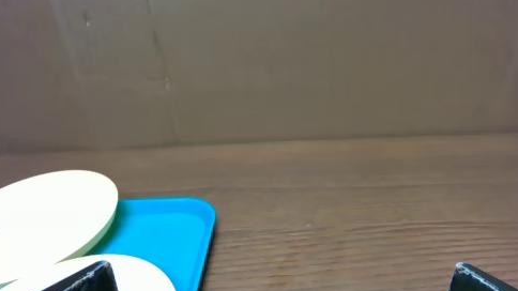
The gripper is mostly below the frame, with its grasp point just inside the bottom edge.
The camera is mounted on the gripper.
approach-axis distance from fingertips to the turquoise tray at x=161, y=231 = 10 inches
side offset from the gripper to the turquoise tray at x=161, y=231 = Left: 6 inches
